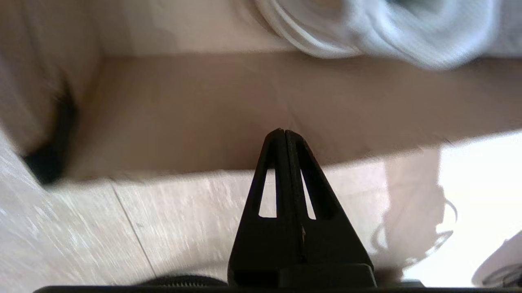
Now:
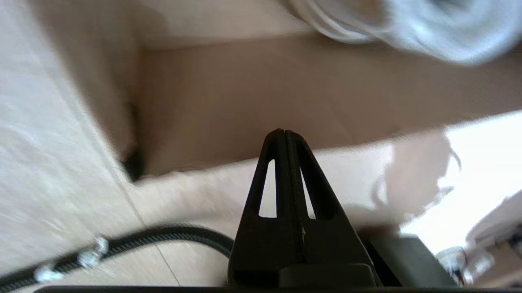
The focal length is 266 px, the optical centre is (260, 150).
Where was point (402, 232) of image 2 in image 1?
[405, 277]
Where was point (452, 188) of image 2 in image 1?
[451, 232]
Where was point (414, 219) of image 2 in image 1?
[417, 263]
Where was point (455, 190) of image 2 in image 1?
[454, 233]
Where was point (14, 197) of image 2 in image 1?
[41, 252]
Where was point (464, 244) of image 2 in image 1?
[470, 286]
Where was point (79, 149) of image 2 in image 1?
[105, 210]
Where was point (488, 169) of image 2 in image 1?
[484, 215]
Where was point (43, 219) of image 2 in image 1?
[62, 271]
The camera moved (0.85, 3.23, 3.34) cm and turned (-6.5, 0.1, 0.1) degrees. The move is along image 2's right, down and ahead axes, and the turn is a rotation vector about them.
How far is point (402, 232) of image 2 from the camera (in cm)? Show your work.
Same point in image 1: (405, 277)
Lens distortion: small
Without the rotation = (405, 277) rotated by (6.5, -0.1, -0.1) degrees = (398, 241)
Disparity in y = 241 - 232 = 9 px, too small to triangulate
Depth by eye ~ 64.0 cm
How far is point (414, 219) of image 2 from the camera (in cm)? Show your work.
Same point in image 1: (417, 263)
Lens distortion: small
Without the rotation = (417, 263) rotated by (6.5, -0.1, -0.1) degrees = (410, 229)
Disparity in y = 229 - 219 = 10 px
Pixels from centre = 229 - 150 = 79 px
Depth = (focal length * move down - pixels from centre * move ahead) / disparity = (266 * 3.23 - 79 * 3.34) / 10 = (859.18 - 263.86) / 10 = 595.32 / 10 = 59.5 cm
